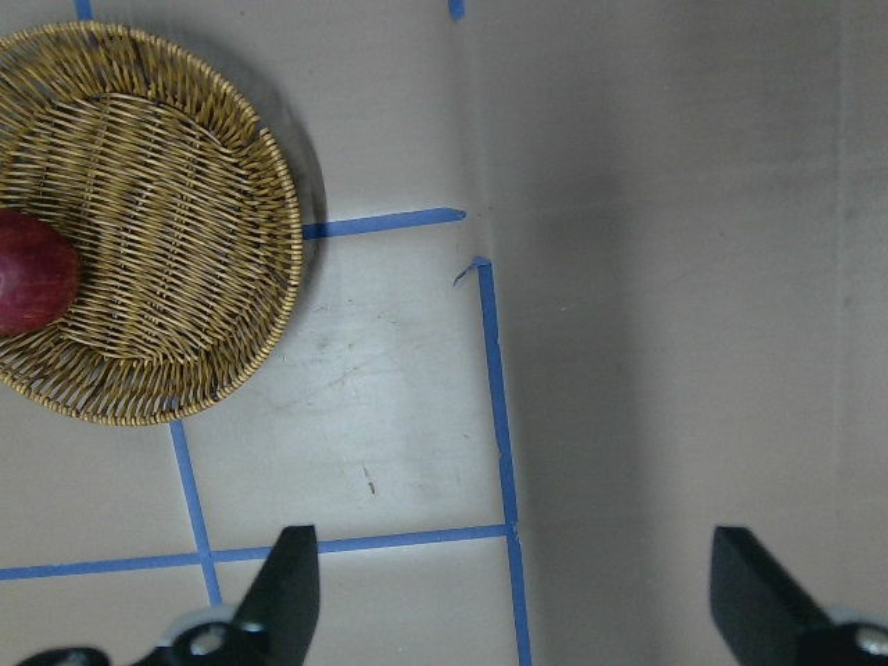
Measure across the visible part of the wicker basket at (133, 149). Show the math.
Real span ≈ 24.2 cm
Opposite edges: (151, 35), (151, 423)
Span in pixels = 423 - 35 = 388 px
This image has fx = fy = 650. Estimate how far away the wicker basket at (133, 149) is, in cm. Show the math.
Distance from the camera = focal length * real span / span in pixels = 650 * 24.2 / 388 = 40.5 cm
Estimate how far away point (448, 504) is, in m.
0.481
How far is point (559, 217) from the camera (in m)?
0.428
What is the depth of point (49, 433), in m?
0.475
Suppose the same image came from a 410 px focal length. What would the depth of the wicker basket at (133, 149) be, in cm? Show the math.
Distance from the camera = focal length * real span / span in pixels = 410 * 24.2 / 388 = 25.6 cm
